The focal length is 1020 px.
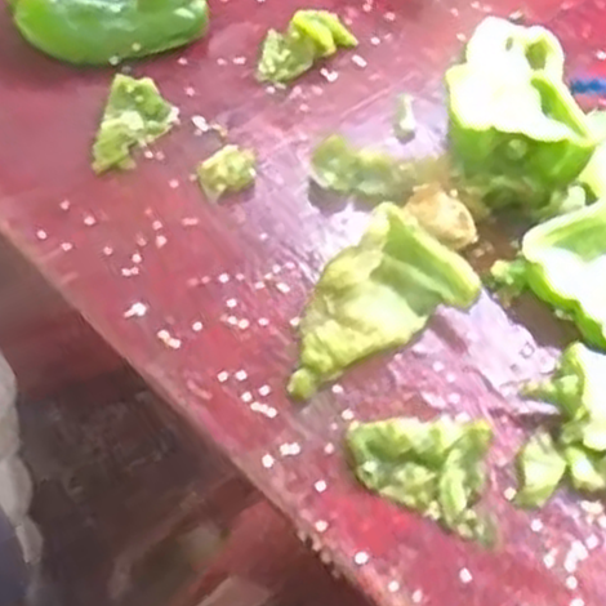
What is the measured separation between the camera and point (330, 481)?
46.3 centimetres

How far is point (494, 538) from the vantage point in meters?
0.440

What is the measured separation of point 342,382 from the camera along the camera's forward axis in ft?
1.633

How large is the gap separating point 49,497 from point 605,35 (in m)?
0.524

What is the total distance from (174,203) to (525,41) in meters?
0.259

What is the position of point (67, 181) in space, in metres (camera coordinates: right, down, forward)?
(-0.135, -0.070, 0.600)

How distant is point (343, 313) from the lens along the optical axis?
0.517m

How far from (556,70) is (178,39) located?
24.7 centimetres

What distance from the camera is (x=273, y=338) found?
521 mm

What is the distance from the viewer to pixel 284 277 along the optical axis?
0.547 m

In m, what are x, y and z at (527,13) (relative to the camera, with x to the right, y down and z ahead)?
(0.165, -0.212, 0.736)

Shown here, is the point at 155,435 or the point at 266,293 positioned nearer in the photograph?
the point at 266,293

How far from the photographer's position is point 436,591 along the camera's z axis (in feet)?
1.396

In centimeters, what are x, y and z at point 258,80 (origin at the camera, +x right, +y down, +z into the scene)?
(-2.9, -14.8, 68.0)

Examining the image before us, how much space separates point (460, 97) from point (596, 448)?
0.220 m

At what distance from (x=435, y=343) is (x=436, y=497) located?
93 mm

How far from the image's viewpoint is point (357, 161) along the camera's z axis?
1.975 feet

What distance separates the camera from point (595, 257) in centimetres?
54.3

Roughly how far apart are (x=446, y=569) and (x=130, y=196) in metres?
0.289
